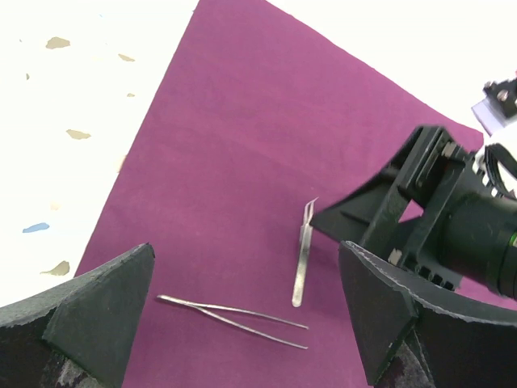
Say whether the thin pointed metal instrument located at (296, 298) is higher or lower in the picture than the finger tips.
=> lower
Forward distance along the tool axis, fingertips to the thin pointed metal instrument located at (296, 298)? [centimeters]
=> roughly 4.2 centimeters
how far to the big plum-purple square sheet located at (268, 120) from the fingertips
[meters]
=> roughly 0.255 meters
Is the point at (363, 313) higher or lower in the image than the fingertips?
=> lower
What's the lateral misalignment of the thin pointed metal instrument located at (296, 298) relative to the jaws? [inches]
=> right 1.5 inches
